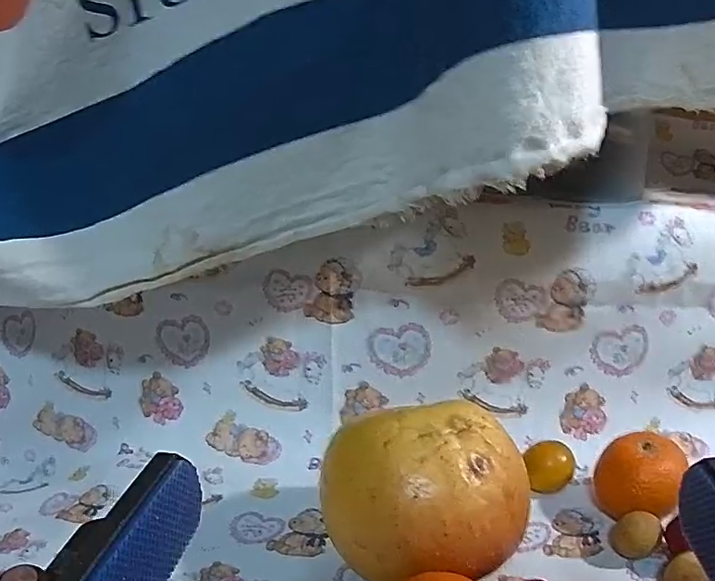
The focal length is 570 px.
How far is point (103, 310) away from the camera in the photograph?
33.9 cm

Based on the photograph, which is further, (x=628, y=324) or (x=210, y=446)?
(x=210, y=446)

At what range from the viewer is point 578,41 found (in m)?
0.192

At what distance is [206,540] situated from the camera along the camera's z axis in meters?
0.259

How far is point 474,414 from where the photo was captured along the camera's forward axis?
0.717ft

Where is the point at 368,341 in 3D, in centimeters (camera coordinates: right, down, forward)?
(0.6, 3.0, 32.7)

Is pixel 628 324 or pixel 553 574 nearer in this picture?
pixel 553 574

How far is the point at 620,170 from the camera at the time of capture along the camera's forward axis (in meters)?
0.308

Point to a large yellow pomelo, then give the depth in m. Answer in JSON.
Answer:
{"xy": [425, 496], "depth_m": 0.185}

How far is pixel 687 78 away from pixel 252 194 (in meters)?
0.220

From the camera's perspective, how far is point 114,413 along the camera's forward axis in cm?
34.7

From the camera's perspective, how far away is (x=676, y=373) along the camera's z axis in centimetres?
30.8

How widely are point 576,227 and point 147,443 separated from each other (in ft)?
0.974

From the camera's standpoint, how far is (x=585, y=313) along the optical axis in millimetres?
305

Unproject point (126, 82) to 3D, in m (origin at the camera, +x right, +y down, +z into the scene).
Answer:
(-0.124, -0.107, 0.267)

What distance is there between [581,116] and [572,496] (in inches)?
7.66

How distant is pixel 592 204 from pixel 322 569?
9.65 inches

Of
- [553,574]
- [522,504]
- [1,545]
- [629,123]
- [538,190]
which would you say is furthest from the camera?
[538,190]
